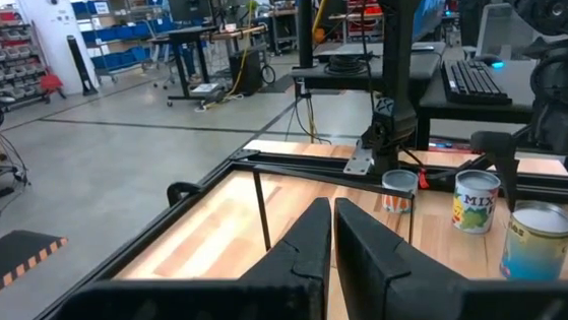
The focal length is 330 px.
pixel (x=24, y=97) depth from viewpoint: 498.7 centimeters
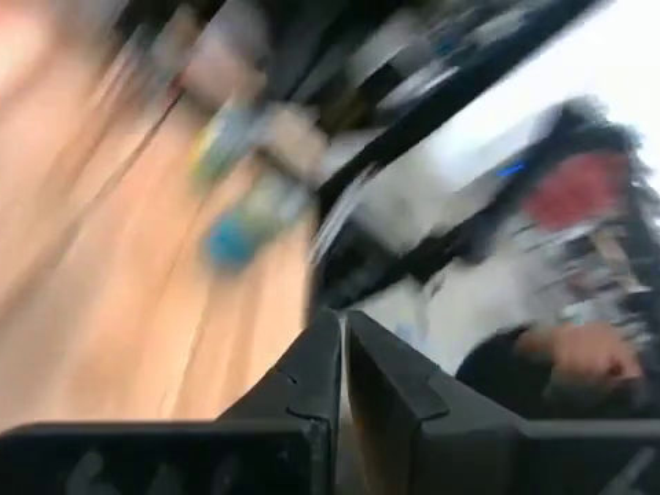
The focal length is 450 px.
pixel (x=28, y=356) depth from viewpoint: 30.6 centimeters
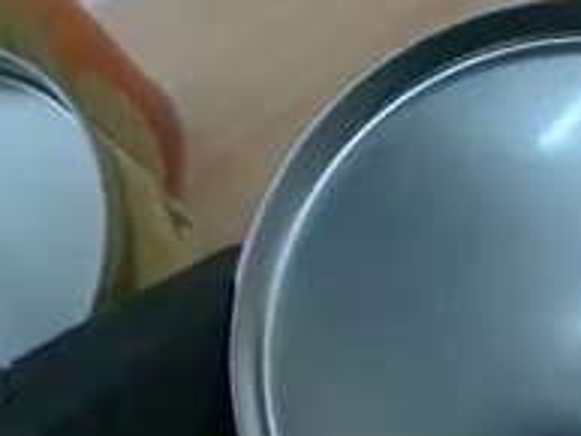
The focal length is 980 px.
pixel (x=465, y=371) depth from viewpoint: 9.4 centimeters
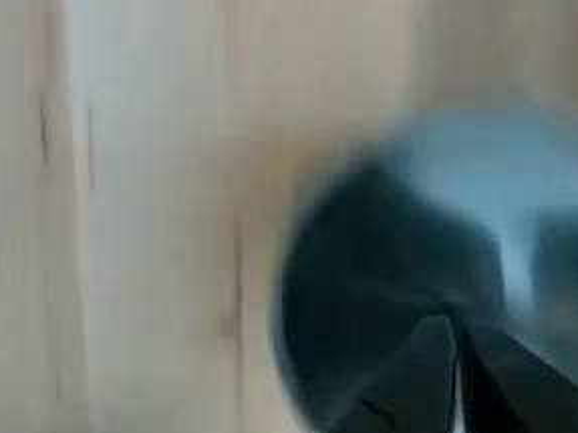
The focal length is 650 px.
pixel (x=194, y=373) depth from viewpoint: 20.0 centimeters
